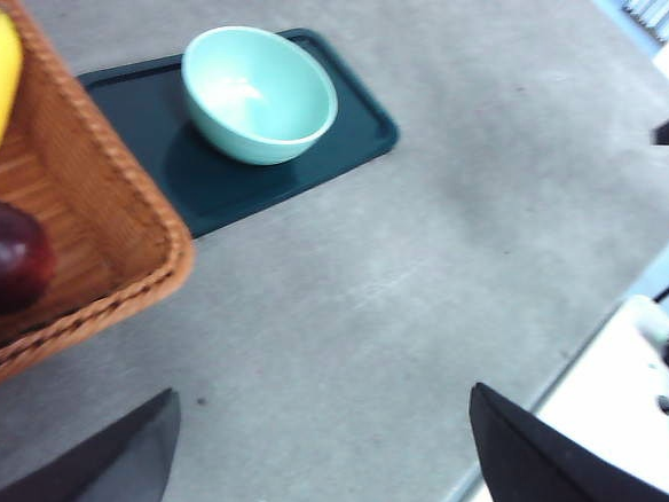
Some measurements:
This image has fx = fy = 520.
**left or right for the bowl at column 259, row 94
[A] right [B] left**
B

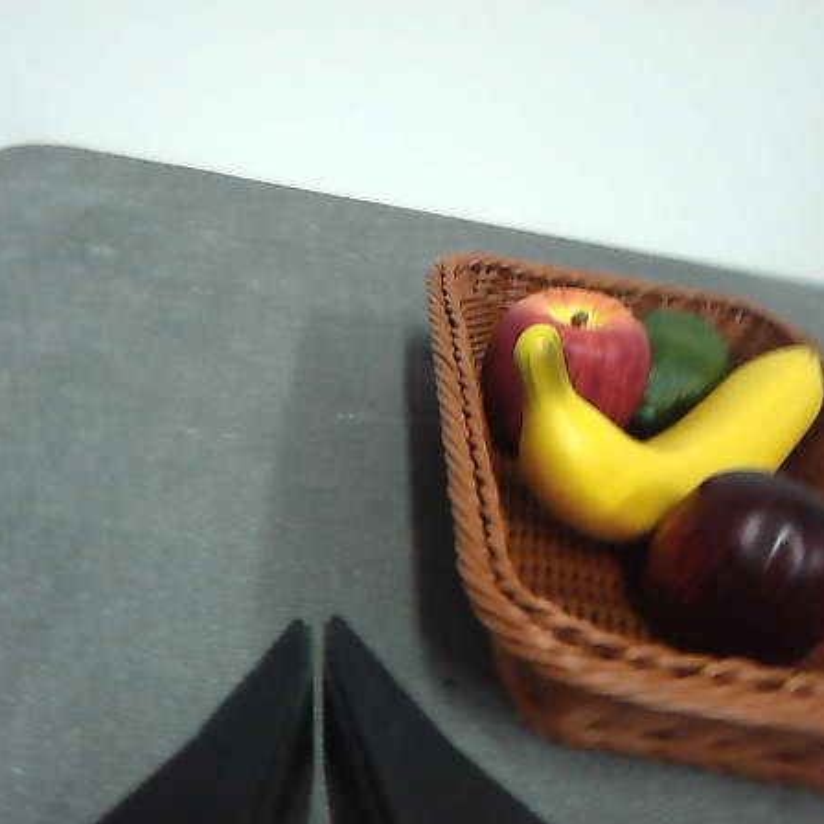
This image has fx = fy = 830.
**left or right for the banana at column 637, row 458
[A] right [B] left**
A

